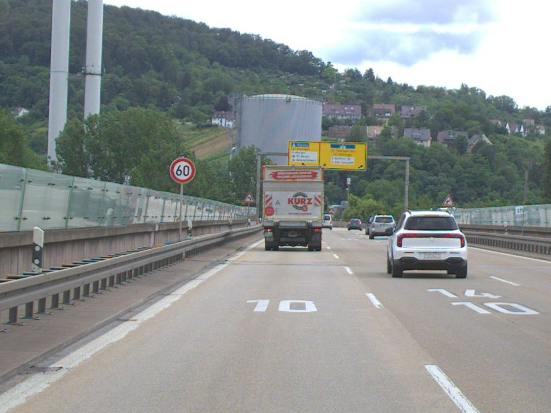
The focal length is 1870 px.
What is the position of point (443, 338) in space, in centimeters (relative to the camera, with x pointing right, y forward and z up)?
(217, 2399, -169)

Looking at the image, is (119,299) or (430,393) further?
(119,299)

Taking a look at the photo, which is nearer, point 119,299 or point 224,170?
point 119,299

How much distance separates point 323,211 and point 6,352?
57.3m

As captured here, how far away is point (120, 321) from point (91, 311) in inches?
90.9

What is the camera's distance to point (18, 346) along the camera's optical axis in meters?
20.0

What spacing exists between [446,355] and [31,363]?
495 centimetres

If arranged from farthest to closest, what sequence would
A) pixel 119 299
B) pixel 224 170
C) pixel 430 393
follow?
pixel 224 170, pixel 119 299, pixel 430 393

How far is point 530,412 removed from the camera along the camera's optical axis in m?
14.7

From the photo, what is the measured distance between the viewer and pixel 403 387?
16.8 meters

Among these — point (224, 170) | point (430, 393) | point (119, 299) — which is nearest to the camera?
point (430, 393)

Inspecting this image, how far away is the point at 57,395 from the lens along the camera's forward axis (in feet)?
51.5

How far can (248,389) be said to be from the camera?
54.1 feet

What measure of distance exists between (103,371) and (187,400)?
308 centimetres

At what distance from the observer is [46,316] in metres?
24.4

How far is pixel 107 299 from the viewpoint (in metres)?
30.9

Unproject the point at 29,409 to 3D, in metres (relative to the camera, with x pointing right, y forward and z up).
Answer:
(-1.92, 14.66, -1.58)

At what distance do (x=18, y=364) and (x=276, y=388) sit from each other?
2.72 m

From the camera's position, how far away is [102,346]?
21736 millimetres

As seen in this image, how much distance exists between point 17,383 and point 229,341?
6.59 meters

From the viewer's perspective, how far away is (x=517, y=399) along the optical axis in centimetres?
1582

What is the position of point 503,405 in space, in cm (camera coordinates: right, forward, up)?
(187, 1519, -162)
